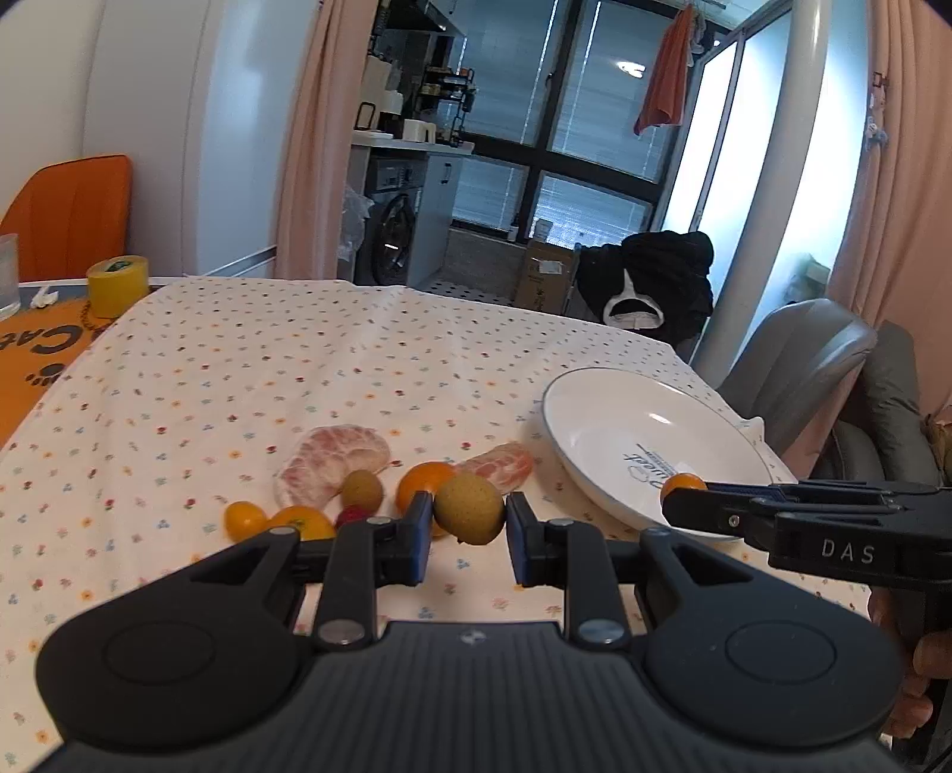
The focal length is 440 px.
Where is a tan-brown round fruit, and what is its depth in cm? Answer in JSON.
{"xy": [467, 505], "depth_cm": 14.1}
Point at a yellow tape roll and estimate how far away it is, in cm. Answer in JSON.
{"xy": [117, 283], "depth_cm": 35.5}
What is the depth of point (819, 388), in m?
0.800
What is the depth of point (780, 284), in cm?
110.4
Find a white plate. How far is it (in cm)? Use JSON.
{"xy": [623, 430], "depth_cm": 37.3}
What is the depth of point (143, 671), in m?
0.040
